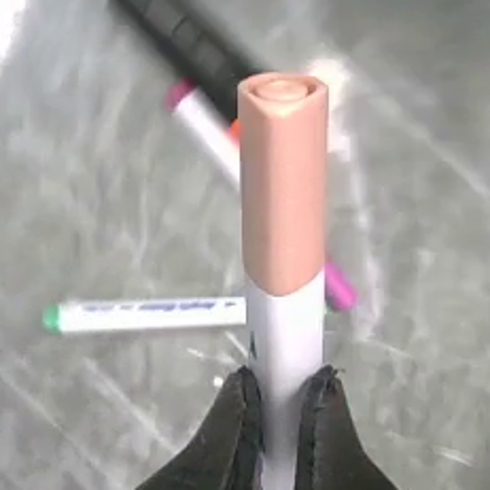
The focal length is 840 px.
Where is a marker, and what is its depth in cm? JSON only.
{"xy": [283, 107], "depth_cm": 10.8}
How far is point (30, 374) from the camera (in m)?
0.363
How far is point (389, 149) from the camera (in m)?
0.384
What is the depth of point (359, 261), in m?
0.386
